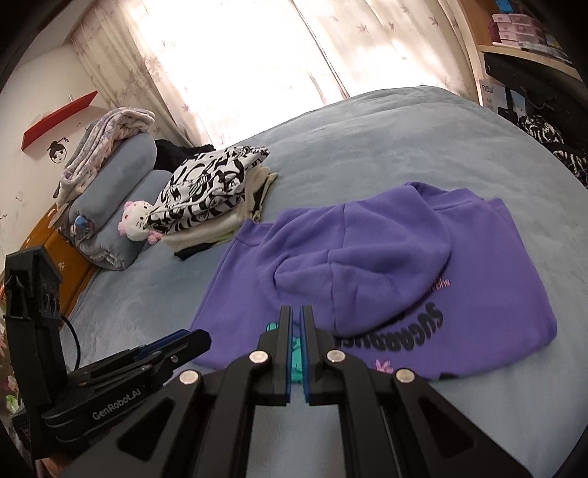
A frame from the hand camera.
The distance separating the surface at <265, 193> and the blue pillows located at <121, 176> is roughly 71.5 centimetres.
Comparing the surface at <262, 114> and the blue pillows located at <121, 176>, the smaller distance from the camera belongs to the blue pillows located at <121, 176>.
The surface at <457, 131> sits 42.2 centimetres from the camera.
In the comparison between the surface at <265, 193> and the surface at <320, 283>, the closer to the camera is the surface at <320, 283>.
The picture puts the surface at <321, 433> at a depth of 16.9 centimetres.
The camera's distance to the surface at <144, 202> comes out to 74.8 centimetres.
